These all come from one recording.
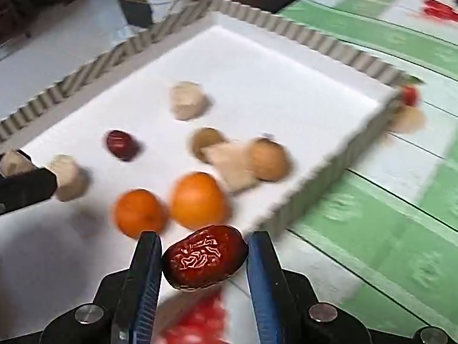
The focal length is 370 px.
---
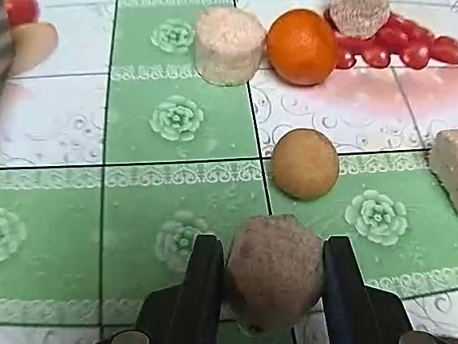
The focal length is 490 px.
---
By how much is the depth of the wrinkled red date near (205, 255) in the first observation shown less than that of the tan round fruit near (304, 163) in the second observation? 5.2 cm
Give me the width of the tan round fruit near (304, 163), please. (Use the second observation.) 2.4 cm
